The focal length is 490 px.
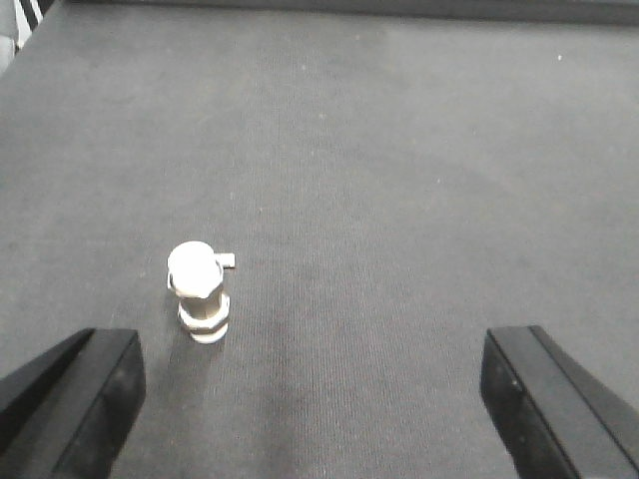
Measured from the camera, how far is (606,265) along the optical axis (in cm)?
49.7

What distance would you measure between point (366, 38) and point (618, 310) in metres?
0.54

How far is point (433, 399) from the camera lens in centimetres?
39.2

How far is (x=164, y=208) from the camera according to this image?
1.691 feet

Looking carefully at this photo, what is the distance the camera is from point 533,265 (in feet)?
1.61

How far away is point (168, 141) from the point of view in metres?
0.59

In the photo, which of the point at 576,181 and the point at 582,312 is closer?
the point at 582,312

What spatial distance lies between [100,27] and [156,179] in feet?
1.22

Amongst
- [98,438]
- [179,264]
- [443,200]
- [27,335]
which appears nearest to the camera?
[98,438]

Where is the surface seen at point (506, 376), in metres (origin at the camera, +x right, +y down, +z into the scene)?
(0.040, 0.032, 0.099)

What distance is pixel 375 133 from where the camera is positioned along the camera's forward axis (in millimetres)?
624

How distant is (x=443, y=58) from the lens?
0.76 meters

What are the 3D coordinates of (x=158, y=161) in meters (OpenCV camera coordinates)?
(-0.171, -0.065, 0.565)

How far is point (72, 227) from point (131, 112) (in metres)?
0.20

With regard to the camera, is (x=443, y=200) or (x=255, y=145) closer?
(x=443, y=200)

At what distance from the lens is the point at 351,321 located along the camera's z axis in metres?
0.44

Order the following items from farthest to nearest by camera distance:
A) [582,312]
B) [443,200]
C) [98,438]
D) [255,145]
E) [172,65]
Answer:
[172,65] → [255,145] → [443,200] → [582,312] → [98,438]

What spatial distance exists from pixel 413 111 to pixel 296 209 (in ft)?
0.81

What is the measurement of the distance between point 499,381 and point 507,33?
85.6 centimetres

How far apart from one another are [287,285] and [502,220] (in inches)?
9.78

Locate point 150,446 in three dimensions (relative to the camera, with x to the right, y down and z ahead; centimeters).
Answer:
(-11.4, 16.5, 35.9)

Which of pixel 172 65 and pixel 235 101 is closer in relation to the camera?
pixel 235 101

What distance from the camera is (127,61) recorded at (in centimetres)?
70.8
